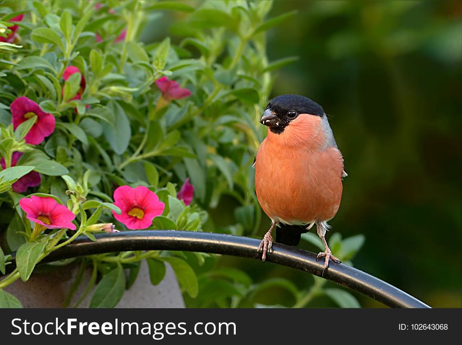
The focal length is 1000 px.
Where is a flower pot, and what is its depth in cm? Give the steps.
Position in the image: (66, 276)
Endpoints: (6, 287), (179, 291)
Size in the image = sqrt((179 - 6)^2 + (291 - 287)^2) = 173 px
Actual size: about 12.2 cm
Depth = focal length * actual size / size in the image = 1000 * 12.2 / 173 = 70.5 cm
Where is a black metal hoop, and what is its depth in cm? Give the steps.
Position in the image: (244, 252)
Endpoints: (52, 252), (427, 305)
Size in the image = sqrt((427 - 52)^2 + (305 - 252)^2) = 379 px
Actual size: about 24.1 cm
Depth = focal length * actual size / size in the image = 1000 * 24.1 / 379 = 63.6 cm
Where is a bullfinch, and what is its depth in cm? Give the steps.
Position in the image: (298, 172)
Endpoints: (295, 94), (325, 270)
Size in the image = sqrt((325 - 295)^2 + (270 - 94)^2) = 179 px
Actual size: about 13.2 cm
Depth = focal length * actual size / size in the image = 1000 * 13.2 / 179 = 73.7 cm
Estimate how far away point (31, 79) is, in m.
0.701
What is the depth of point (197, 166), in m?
0.778
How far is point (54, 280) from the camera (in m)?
0.696
